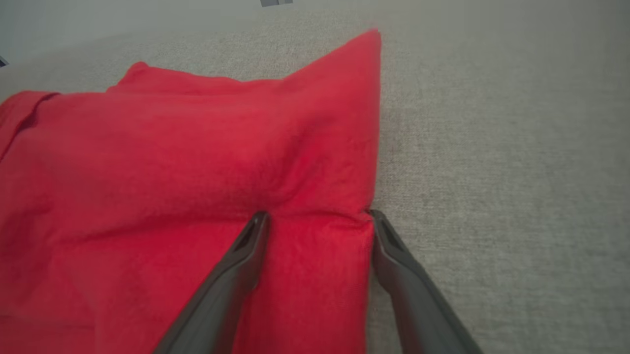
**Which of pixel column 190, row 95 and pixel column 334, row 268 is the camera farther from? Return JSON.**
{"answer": "pixel column 190, row 95"}

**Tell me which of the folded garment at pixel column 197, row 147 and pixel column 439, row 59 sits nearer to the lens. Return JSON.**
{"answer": "folded garment at pixel column 197, row 147"}

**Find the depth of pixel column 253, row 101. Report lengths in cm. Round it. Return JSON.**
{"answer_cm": 13}

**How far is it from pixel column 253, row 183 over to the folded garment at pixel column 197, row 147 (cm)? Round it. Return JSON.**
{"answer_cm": 3}

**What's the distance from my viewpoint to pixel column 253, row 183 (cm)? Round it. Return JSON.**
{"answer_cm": 10}

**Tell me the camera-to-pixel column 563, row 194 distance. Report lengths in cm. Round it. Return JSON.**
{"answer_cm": 9}

